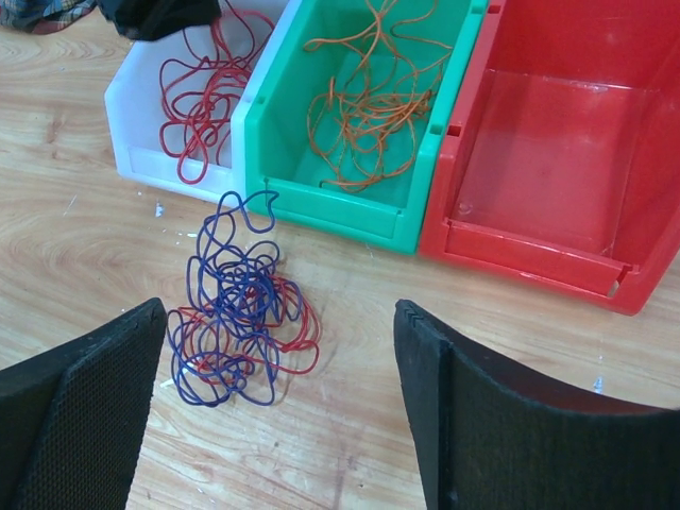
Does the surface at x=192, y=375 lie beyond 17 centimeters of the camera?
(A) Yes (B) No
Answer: (A) Yes
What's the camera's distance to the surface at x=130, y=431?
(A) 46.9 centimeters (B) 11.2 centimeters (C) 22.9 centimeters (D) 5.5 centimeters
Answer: (B) 11.2 centimeters
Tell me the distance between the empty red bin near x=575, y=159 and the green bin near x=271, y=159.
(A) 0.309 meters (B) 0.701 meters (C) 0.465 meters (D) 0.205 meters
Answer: (D) 0.205 meters
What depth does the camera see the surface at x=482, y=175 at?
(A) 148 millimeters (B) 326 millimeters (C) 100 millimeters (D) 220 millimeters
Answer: (B) 326 millimeters
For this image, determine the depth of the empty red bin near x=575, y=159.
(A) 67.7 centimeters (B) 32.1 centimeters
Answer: (B) 32.1 centimeters
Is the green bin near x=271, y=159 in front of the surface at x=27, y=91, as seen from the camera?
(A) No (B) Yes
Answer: (B) Yes
